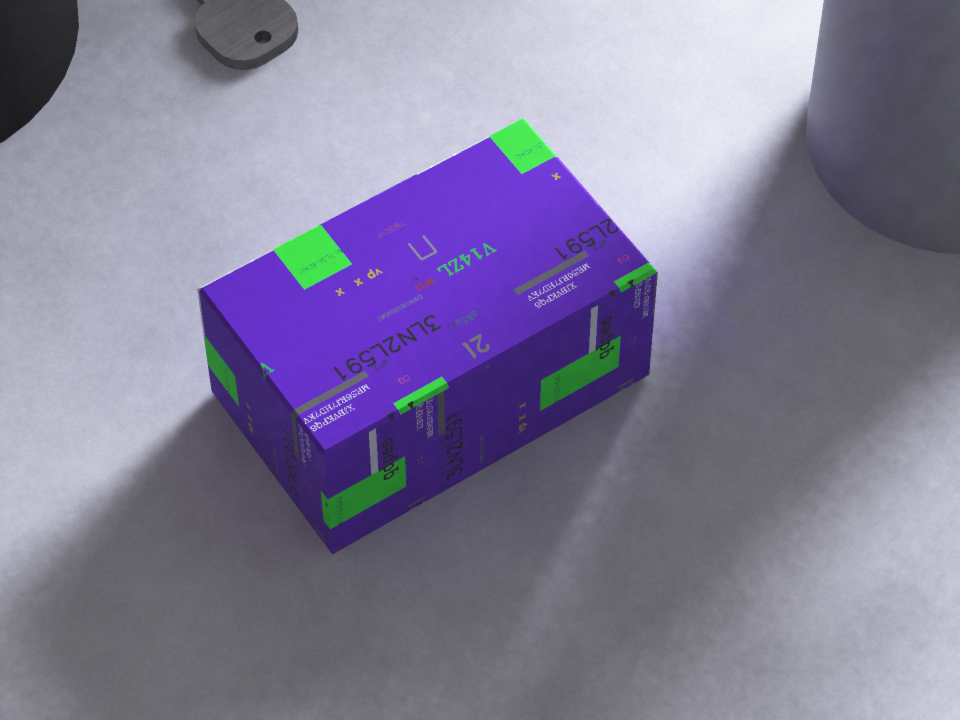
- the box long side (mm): 90
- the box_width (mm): 61
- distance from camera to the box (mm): 581
